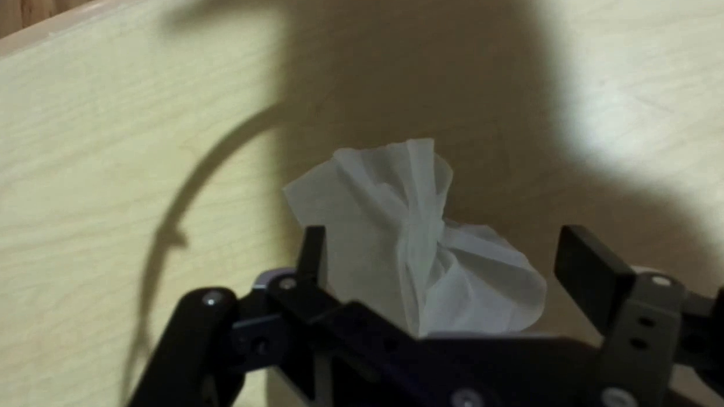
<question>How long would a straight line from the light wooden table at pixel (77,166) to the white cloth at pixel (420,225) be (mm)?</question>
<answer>195 millimetres</answer>
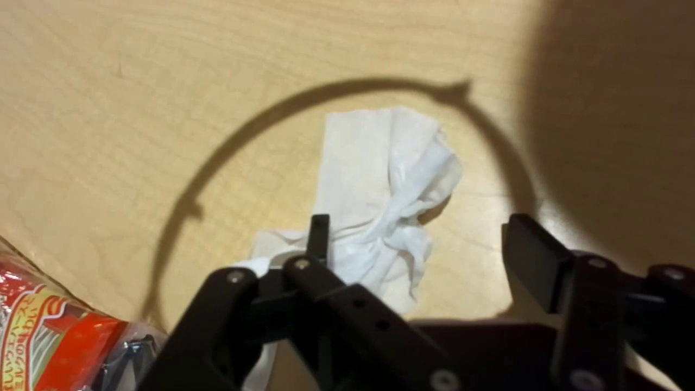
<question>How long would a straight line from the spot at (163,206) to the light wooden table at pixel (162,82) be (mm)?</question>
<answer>79 millimetres</answer>
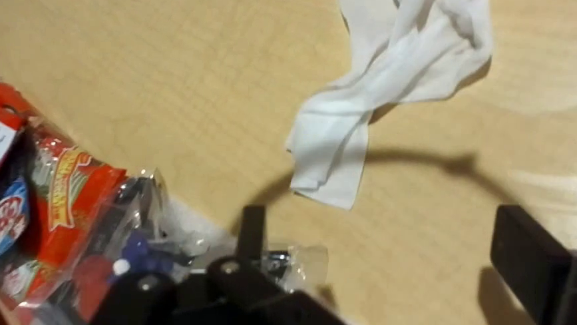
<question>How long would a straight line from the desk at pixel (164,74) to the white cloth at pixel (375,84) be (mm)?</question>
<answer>169 millimetres</answer>
